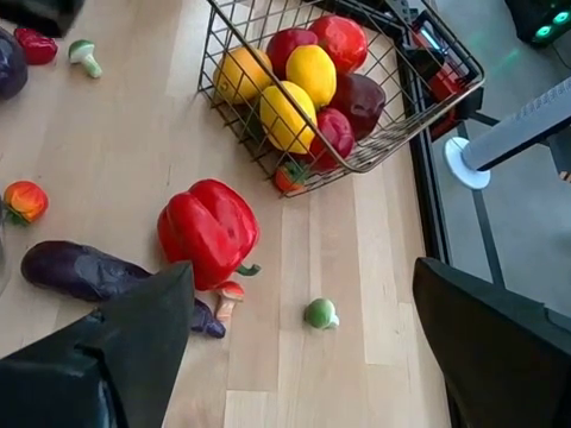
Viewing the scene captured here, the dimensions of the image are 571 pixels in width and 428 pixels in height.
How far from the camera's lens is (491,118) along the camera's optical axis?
2414 mm

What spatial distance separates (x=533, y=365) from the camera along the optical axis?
0.07m

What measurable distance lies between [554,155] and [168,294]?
9.847ft

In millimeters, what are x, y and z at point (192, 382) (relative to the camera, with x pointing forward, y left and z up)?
(314, 77, -138)

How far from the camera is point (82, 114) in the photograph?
0.36 metres

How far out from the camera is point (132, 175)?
0.36 meters

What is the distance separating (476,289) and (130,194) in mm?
326

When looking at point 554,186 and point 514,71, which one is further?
point 514,71

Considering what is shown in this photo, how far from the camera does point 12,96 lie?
0.33 metres

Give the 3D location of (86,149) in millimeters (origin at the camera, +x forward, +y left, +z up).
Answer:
(350, 186, 60)

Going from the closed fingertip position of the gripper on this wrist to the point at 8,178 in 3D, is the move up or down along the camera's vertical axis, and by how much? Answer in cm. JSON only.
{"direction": "up", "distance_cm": 4.8}

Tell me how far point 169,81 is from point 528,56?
3.39 meters

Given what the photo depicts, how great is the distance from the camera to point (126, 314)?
0.07 meters

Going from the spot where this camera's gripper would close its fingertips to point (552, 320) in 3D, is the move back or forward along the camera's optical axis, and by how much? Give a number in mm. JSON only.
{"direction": "back", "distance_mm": 37}

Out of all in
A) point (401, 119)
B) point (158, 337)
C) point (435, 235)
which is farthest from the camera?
point (401, 119)

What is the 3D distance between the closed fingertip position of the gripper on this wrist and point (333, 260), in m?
0.32

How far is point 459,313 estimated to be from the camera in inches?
3.43

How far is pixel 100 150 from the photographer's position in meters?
0.36

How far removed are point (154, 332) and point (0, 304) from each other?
0.28 metres

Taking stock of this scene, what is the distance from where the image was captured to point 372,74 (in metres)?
0.58

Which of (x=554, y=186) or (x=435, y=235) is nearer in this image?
(x=435, y=235)

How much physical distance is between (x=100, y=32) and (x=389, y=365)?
46.6 centimetres

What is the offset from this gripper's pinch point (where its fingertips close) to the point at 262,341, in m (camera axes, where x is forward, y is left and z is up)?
(0.243, 0.025, -0.098)

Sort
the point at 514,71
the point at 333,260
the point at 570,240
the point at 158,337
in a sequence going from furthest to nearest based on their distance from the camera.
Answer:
the point at 514,71, the point at 570,240, the point at 333,260, the point at 158,337

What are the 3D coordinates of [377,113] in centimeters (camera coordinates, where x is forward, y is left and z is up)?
(45.0, -10.4, 11.5)

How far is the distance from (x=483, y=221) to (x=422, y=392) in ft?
5.73

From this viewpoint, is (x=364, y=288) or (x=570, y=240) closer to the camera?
(x=364, y=288)
